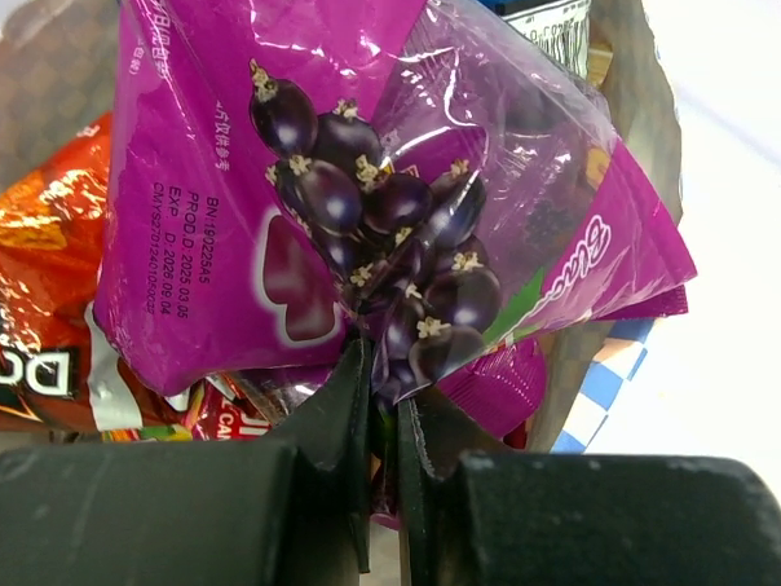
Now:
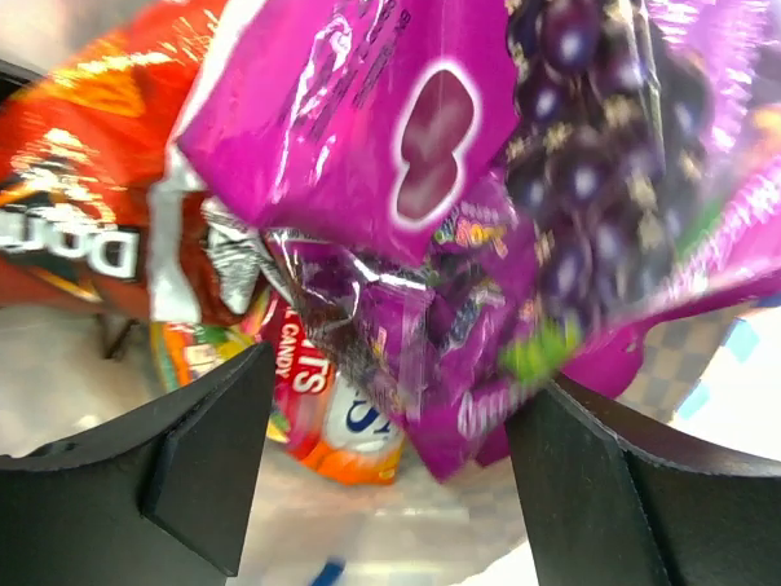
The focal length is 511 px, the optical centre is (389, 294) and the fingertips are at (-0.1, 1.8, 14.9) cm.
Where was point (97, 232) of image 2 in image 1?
[31, 357]
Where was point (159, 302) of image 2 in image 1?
[101, 412]
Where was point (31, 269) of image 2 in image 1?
out of view
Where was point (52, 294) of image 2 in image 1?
out of view
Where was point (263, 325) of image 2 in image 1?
[201, 417]
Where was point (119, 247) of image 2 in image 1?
[54, 368]
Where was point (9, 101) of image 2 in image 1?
out of view
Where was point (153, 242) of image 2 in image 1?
[91, 357]
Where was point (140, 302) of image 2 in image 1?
[83, 414]
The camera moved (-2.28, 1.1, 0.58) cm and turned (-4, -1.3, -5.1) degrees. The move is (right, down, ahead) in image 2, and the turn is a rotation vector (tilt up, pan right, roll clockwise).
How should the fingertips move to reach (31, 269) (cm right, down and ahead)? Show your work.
Same point in image 1: out of view, so can't triangulate
Depth ≈ 14.5 cm
Right of the camera = (x - centre x) · depth / focal length = (31 - 389) · 14.5 / 511 = -10.2 cm
Down from the camera = (y - centre y) · depth / focal length = (269 - 294) · 14.5 / 511 = -0.7 cm
From the fingertips = (right, down, depth) - fingertips = (-10.2, -0.7, 14.5) - (-0.1, 1.8, 14.9) = (-10.1, -2.5, -0.4) cm
Between the fingers? no
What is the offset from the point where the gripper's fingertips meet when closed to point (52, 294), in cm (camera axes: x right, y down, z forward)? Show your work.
Same point in image 1: out of view, so can't triangulate
Depth ≈ 15.2 cm
Right of the camera ≈ -10.2 cm
Down from the camera ≈ 0.0 cm
From the fingertips = (right, down, depth) - fingertips = (-10.2, 0.0, 15.2) - (-0.1, 1.8, 14.9) = (-10.1, -1.8, 0.3) cm
Between the fingers? no
